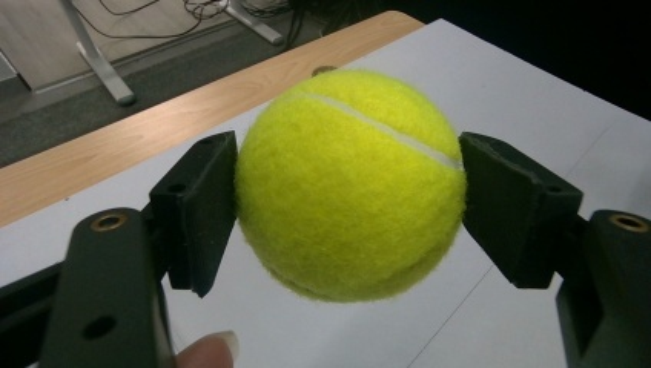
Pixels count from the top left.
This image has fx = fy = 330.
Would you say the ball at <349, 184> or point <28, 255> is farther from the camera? point <28, 255>
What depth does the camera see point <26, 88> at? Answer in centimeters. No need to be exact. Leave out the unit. 139
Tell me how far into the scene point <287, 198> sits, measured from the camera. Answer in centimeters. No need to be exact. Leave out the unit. 7
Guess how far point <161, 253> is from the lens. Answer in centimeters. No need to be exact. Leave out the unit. 7
